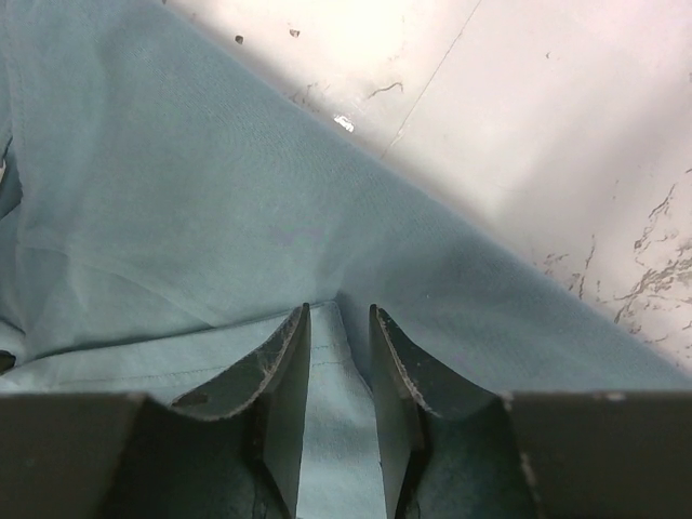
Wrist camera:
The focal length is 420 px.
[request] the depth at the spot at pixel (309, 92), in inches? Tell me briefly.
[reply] The distance between the lens and the spot at pixel (309, 92) is 6.2in.
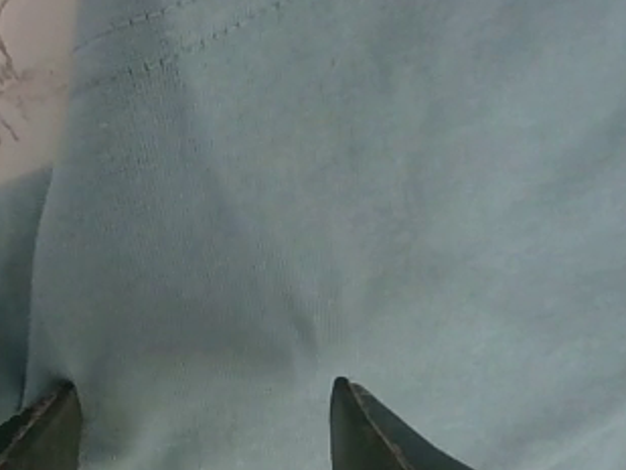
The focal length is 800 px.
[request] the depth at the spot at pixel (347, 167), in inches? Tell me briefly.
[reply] The distance between the lens and the spot at pixel (347, 167) is 5.9in.
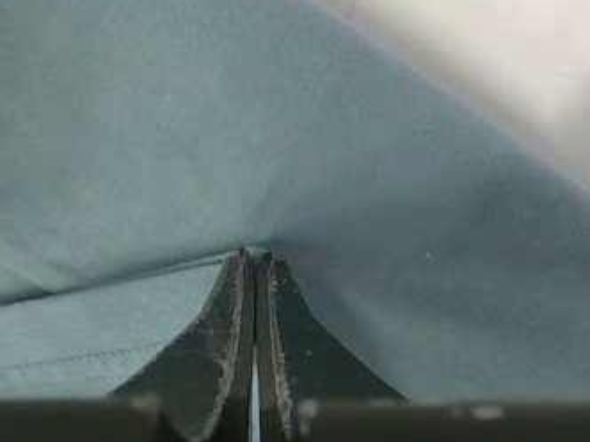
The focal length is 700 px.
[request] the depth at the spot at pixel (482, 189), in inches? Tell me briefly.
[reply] The distance between the lens and the spot at pixel (482, 189) is 5.4in.
